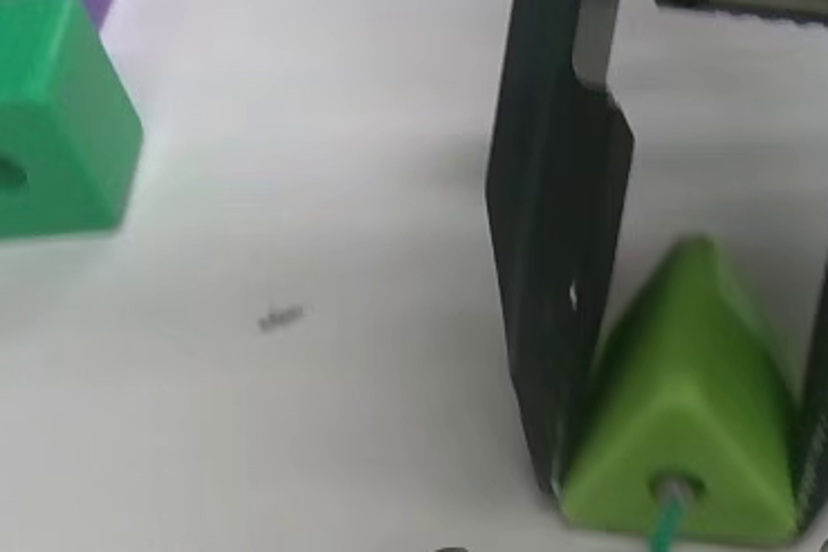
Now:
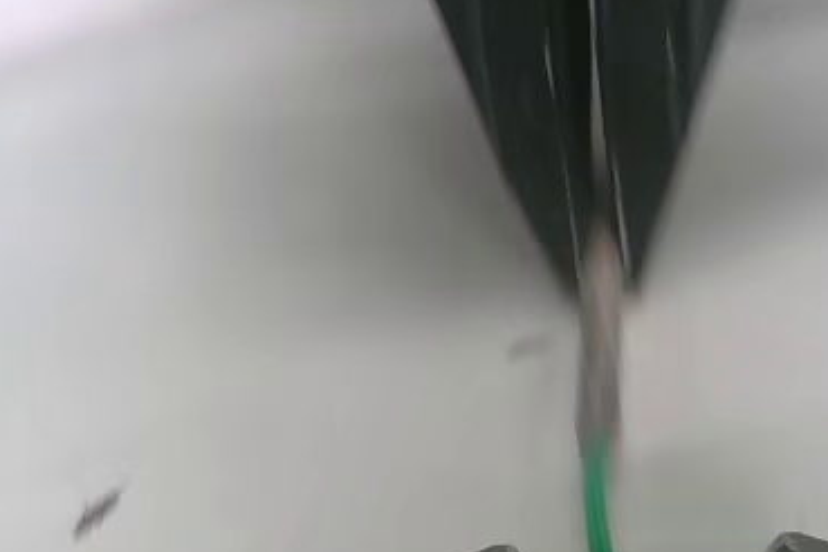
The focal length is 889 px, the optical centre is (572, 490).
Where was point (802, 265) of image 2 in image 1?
out of view
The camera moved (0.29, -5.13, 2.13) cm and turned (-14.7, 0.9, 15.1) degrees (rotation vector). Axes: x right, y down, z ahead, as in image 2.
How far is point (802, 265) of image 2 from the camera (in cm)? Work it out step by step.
Match in image 1: out of view, so can't triangulate
Depth ≈ 10.7 cm
